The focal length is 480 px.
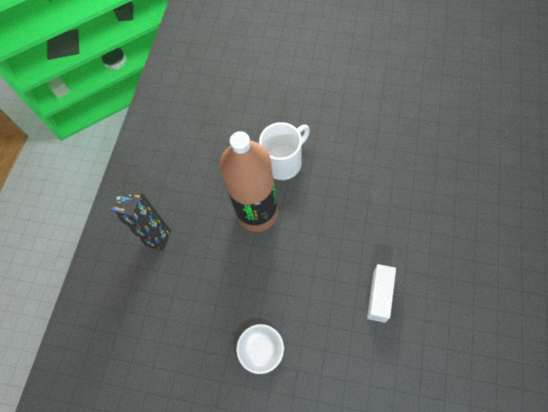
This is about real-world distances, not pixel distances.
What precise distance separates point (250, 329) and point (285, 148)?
40.4 cm

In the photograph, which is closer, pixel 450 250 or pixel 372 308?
pixel 372 308

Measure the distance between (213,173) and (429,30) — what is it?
0.653 meters

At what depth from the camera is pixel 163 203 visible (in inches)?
41.52

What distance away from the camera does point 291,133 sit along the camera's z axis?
1026mm

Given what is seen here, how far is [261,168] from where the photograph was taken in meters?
0.794

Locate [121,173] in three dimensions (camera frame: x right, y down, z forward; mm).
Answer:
(-345, -74, 1089)

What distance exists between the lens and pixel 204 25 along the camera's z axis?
4.062 feet

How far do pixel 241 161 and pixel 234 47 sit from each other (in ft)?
1.793

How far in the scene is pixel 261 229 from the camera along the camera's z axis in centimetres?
100.8

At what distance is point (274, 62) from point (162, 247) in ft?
1.736

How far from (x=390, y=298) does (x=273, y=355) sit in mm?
243

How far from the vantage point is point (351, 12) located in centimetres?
122.7

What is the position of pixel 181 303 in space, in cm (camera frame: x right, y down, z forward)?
(-18.4, 19.4, 97.1)

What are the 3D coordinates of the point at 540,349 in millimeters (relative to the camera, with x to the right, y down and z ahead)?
(495, 266, 901)

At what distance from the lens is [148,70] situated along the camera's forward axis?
119.3cm

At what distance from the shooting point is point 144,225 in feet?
2.905

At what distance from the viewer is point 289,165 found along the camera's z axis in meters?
1.003

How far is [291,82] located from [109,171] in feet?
1.555

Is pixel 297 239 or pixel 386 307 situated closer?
pixel 386 307
